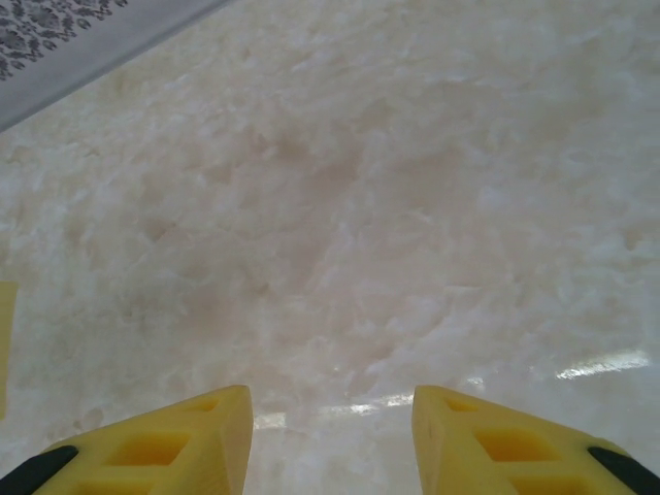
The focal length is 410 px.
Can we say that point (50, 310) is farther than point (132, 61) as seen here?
No

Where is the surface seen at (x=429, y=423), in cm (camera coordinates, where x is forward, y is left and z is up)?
(7.9, -1.9, -3.4)

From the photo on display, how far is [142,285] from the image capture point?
39.2cm

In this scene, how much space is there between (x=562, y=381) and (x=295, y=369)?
0.606 ft

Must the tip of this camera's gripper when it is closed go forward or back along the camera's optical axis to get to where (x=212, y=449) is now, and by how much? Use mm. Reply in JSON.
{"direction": "back", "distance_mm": 26}

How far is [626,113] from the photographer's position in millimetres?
279

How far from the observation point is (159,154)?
43.2 cm

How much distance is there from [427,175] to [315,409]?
199mm

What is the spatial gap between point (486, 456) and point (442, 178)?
0.28m

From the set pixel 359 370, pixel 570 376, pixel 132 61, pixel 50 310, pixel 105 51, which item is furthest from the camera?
pixel 105 51

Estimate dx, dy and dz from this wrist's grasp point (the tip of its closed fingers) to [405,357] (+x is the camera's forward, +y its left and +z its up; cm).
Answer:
(19.6, -5.3, -4.0)

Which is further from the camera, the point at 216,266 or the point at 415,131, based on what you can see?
the point at 216,266

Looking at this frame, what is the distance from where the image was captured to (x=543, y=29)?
0.32 m

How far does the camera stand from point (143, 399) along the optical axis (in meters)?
0.36

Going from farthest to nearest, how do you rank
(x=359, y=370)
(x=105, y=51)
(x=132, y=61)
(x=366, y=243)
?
(x=105, y=51), (x=132, y=61), (x=366, y=243), (x=359, y=370)

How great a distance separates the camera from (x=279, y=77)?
40.0cm

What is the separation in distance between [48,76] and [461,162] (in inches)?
22.90

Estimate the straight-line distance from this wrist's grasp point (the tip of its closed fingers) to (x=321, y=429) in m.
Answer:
0.23

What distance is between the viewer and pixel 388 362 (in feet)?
0.96

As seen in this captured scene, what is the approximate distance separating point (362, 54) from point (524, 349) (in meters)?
0.29

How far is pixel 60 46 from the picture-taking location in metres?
0.53

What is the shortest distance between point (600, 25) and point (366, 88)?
18.2 cm

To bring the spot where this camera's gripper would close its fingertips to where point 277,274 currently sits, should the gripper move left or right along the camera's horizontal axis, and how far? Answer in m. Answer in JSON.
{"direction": "left", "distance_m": 0.045}

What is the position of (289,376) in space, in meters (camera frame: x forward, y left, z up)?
(0.316, 0.032, -0.097)

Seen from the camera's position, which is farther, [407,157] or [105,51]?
[105,51]

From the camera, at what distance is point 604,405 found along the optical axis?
9.47 inches

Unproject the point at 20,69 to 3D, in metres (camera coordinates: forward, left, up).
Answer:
(0.555, 0.429, 0.252)
